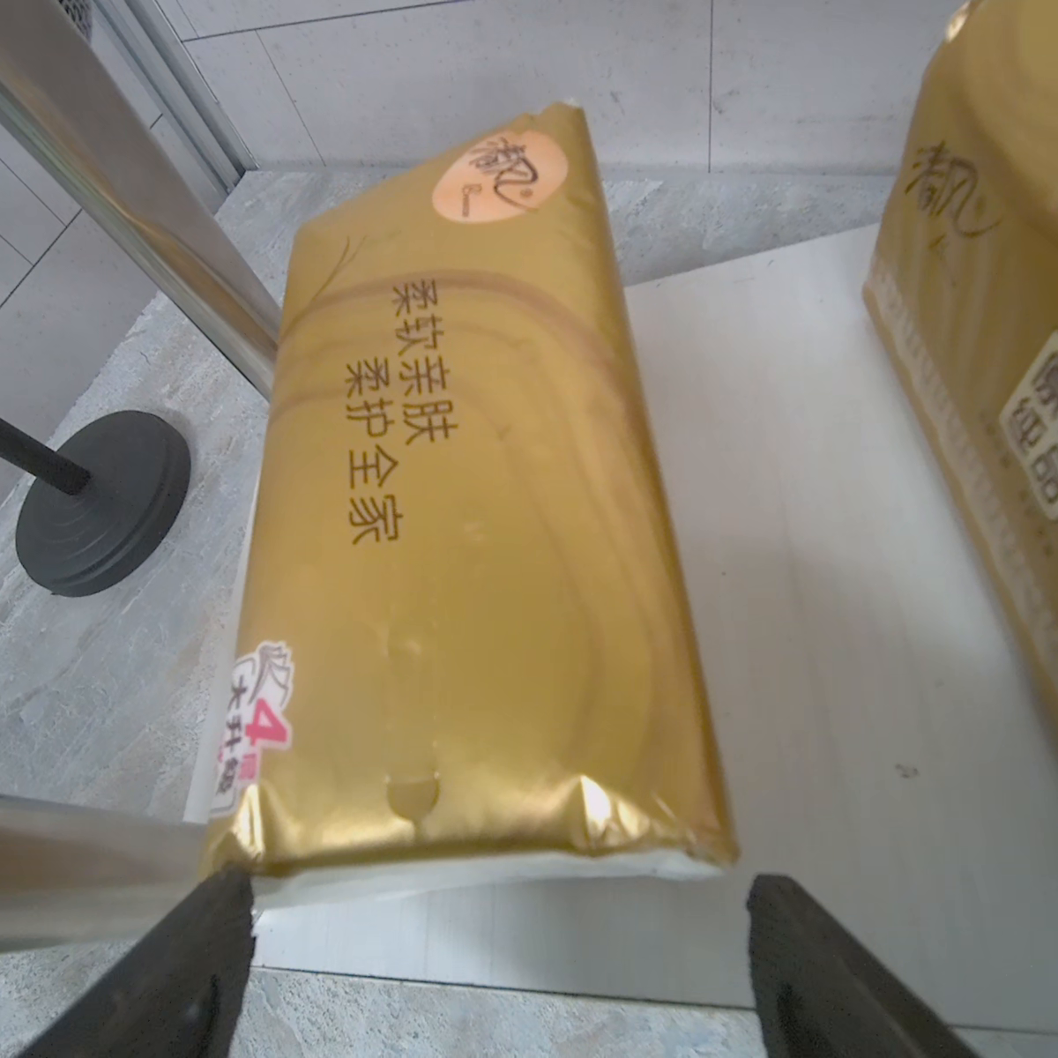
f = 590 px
(1) Can you tell whether the gold pack is broader than 10 cm? (yes/no)
Solution: No
(2) What depth does the camera see the gold pack at, in cm?
Solution: 9.9
